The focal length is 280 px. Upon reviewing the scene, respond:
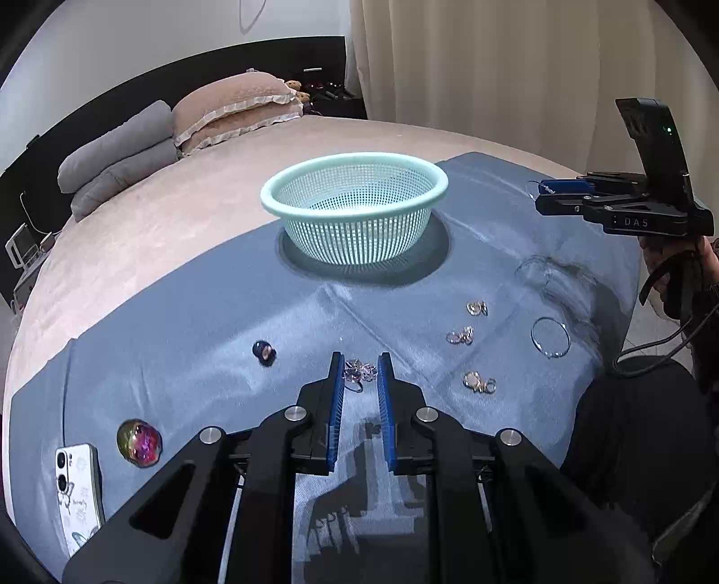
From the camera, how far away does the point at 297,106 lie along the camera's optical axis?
1169mm

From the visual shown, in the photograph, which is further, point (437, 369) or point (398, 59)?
point (398, 59)

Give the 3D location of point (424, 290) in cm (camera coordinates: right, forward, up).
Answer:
(6.2, 25.5, 0.3)

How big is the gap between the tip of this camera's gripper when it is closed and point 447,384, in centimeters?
8.9

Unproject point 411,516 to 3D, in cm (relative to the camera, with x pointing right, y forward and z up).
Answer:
(3.2, 12.3, -13.3)

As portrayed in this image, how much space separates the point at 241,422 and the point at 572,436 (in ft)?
0.821

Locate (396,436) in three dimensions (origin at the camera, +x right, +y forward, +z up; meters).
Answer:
(0.011, 0.071, -0.041)

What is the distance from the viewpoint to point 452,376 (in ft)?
0.619

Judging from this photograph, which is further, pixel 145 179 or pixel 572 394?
pixel 145 179

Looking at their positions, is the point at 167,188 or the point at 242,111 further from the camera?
the point at 242,111

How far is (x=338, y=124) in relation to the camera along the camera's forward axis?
913mm

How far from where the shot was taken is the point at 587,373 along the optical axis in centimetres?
17.6

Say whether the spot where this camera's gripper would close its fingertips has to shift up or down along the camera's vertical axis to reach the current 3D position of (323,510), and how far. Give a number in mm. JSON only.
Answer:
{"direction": "down", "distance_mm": 96}

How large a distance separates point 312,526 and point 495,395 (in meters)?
0.152

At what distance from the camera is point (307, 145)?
68.1 cm

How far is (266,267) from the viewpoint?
29.1 cm

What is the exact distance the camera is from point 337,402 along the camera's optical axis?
8.7 cm

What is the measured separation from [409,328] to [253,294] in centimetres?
15.4

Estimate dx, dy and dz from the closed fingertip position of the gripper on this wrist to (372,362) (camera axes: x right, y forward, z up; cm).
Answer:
(1.1, 7.3, -1.7)

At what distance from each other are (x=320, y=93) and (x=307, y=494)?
6.053 feet

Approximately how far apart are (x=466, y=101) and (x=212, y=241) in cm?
131.4

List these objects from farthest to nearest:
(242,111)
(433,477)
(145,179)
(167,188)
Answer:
(242,111)
(145,179)
(167,188)
(433,477)

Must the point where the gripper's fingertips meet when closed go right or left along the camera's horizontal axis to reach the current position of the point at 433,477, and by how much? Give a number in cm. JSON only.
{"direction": "right", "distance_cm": 1.8}

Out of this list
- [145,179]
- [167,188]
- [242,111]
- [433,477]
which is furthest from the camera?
[242,111]

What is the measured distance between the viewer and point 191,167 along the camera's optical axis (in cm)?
73.4

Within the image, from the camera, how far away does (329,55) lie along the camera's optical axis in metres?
1.393

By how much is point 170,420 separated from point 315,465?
0.611 feet
